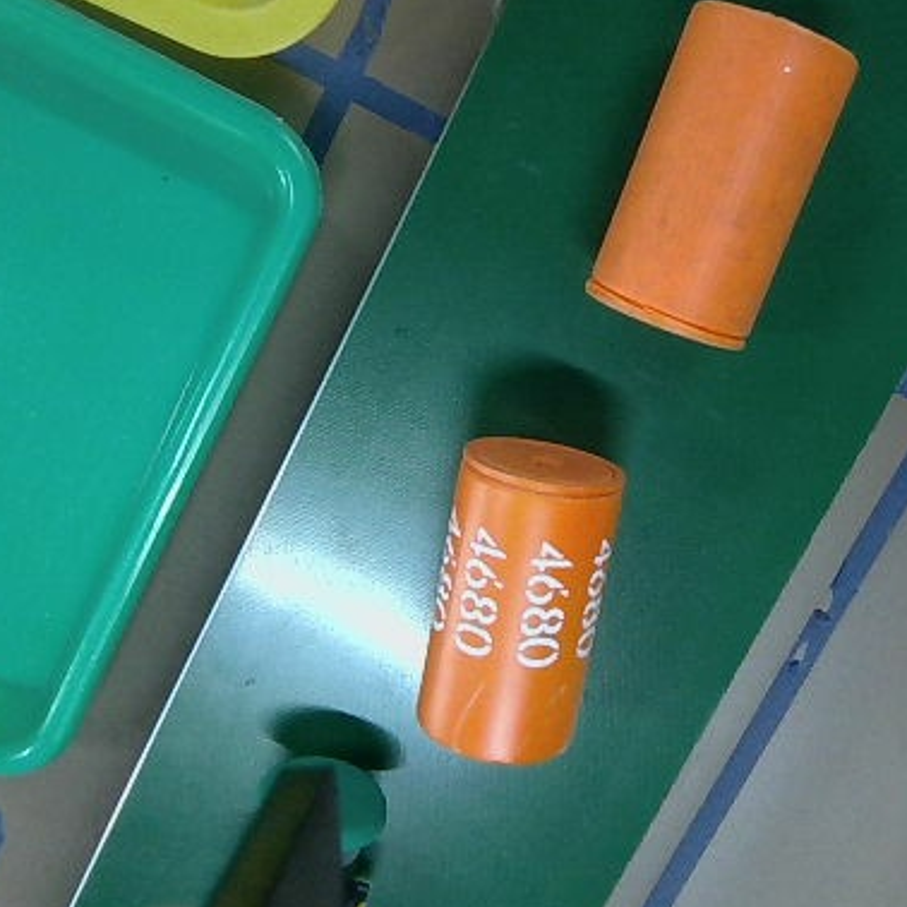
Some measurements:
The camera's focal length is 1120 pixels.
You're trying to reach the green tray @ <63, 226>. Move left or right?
left
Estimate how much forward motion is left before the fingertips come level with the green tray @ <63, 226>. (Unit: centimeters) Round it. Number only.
23
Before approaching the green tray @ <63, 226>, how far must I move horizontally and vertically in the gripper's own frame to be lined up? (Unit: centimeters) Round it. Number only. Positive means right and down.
-19, -9
